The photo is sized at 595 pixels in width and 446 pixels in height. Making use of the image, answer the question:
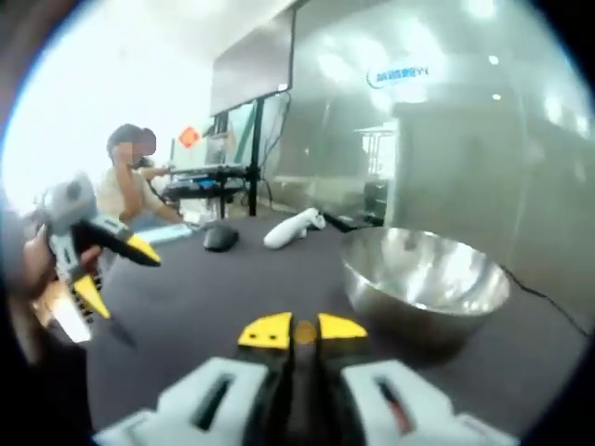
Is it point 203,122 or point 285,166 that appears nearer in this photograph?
point 285,166

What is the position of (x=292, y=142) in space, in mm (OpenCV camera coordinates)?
(-66, -432, 969)

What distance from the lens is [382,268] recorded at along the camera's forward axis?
234 millimetres

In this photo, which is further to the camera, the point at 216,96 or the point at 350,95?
the point at 216,96

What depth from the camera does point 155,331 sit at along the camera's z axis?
13.8 centimetres

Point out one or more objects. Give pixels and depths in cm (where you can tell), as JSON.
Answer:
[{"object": "bench", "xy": [204, 288], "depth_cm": 23.4}, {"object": "steel bowl", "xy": [423, 279], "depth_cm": 21.4}, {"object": "seated person", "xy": [130, 181]}]

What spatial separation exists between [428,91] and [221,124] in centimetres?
127.2

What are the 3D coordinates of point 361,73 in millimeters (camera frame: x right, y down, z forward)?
(211, -564, 549)

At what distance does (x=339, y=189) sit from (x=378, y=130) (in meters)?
0.282

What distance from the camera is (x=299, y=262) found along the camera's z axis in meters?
0.342

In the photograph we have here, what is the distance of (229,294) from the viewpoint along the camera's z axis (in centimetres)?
23.1

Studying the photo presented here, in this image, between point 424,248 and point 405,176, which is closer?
point 424,248

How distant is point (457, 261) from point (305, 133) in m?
0.858

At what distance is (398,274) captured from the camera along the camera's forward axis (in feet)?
0.749

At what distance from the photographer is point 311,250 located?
1.309 feet

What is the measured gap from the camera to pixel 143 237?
1.135 feet

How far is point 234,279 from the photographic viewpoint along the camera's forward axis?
0.878 ft

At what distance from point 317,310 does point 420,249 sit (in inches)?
6.50
